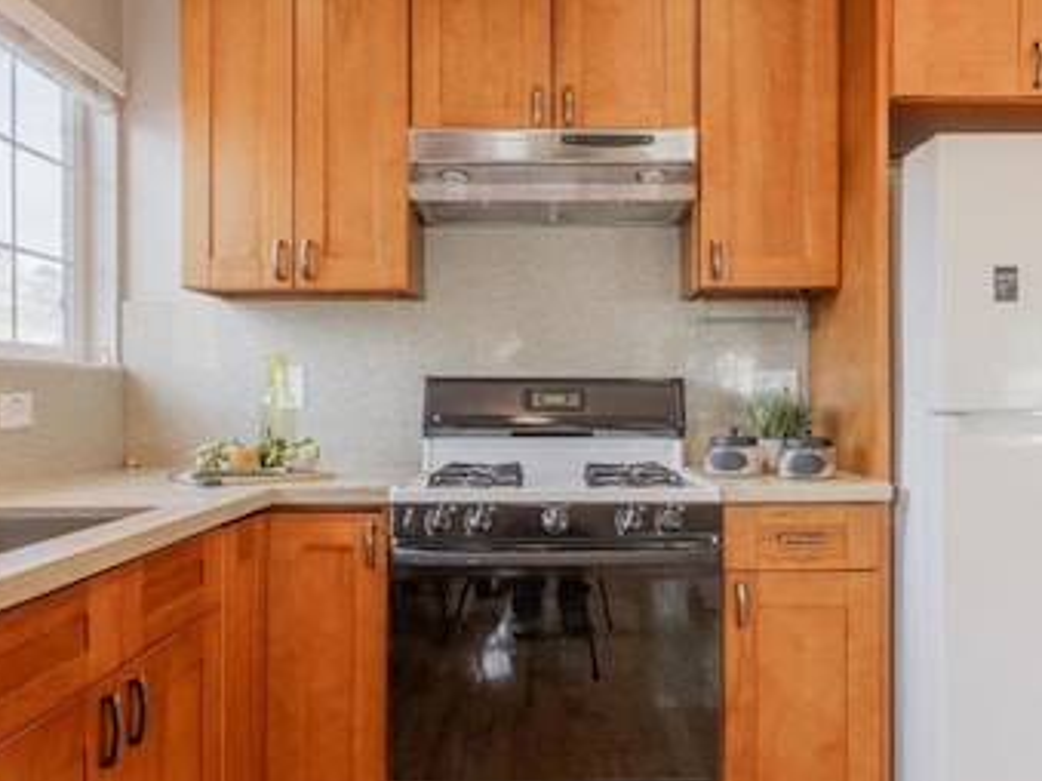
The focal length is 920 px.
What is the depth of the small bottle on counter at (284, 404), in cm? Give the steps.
Edge pixels: (284, 354), (284, 470)
Physical size ≈ 34.5 cm
Size in the image = 470 − 354 = 116 px
Depth = focal length × physical size ÷ size in the image = 920 × 34.5 ÷ 116 = 273.6 cm
